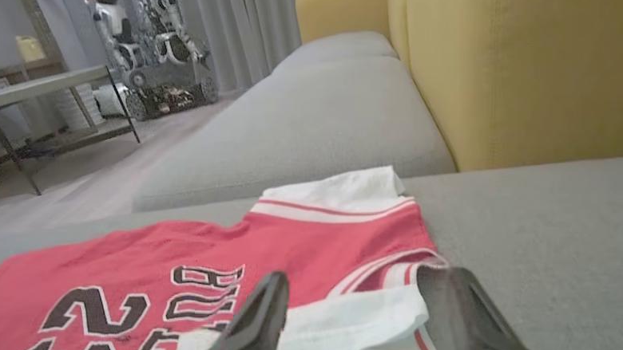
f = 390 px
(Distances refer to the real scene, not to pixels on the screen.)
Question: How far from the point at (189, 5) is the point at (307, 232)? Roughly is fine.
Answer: around 13 feet

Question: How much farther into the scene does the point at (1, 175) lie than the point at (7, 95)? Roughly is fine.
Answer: around 2 feet

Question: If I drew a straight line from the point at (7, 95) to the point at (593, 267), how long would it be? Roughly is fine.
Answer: around 8 feet

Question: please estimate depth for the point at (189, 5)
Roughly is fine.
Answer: around 12 feet

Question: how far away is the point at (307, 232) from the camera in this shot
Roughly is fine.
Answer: around 1 foot

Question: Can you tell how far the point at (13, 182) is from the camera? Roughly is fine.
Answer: around 8 feet

